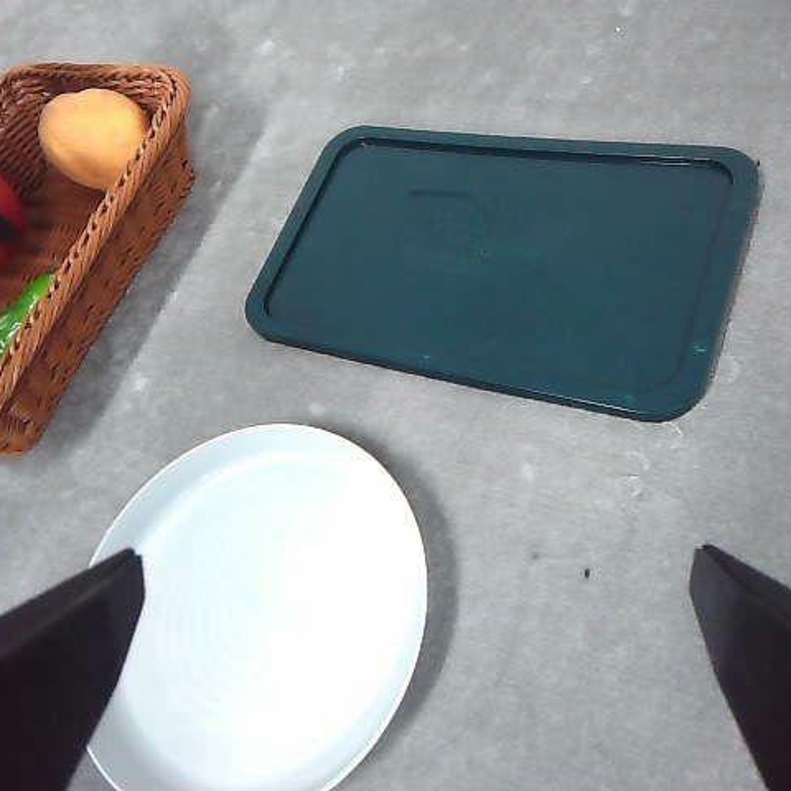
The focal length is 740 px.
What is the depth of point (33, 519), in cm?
43.2
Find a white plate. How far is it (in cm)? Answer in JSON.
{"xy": [266, 674], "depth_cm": 34.5}
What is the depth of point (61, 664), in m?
0.10
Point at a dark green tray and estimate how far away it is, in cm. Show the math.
Pixel: (556, 271)
Opposite edges: (294, 207), (731, 292)
Apparent span = √((731 - 294)² + (292 - 207)²) = 445 px
Actual span ≈ 26.3 cm
Depth = focal length × actual span / apparent span = 740 × 26.3 / 445 = 43.7 cm
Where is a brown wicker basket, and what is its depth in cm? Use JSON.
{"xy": [94, 238], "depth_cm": 43.1}
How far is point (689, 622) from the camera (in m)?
0.31
